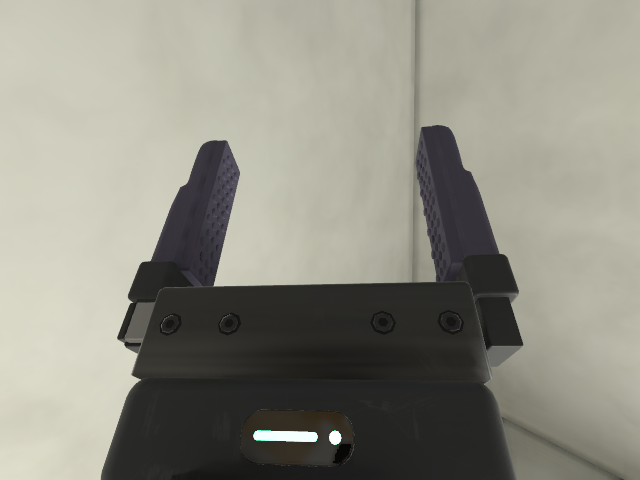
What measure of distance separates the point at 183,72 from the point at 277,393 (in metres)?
0.753

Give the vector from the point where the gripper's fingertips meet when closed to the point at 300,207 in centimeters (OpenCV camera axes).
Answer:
(-5.9, -6.3, 87.3)

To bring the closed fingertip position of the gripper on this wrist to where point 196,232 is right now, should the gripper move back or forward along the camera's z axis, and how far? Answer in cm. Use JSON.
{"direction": "back", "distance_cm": 2.7}

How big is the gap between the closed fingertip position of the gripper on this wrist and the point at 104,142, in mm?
622

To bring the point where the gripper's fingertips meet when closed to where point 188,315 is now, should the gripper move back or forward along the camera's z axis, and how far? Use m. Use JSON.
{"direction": "back", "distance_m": 0.054}

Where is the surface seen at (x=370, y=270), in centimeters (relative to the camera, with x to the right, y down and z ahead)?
(20.9, 12.6, 138.9)

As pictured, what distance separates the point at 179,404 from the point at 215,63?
79.0cm

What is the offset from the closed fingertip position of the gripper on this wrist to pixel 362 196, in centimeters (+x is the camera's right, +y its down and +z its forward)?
(15.4, -12.6, 109.9)

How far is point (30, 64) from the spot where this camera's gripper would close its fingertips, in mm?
620

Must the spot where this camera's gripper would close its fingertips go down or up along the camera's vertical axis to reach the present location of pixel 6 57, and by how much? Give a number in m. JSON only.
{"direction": "up", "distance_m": 0.229}

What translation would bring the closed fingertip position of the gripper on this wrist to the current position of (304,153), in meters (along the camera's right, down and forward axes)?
(-0.046, -0.215, 0.835)

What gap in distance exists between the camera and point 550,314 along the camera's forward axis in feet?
4.346

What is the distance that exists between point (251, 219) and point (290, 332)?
82.8cm

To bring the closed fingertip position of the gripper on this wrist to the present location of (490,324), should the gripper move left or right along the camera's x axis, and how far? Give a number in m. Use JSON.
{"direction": "right", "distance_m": 0.037}

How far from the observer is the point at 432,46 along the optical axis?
1218 millimetres

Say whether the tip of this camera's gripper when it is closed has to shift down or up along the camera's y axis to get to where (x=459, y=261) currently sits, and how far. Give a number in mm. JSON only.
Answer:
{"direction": "down", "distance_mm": 39}

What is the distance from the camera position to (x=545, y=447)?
1.544m

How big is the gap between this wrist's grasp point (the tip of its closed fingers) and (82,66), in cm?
62.7

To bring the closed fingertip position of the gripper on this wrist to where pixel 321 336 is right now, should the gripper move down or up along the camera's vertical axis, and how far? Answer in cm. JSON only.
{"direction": "down", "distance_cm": 5.3}

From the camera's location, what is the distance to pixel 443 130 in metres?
0.112
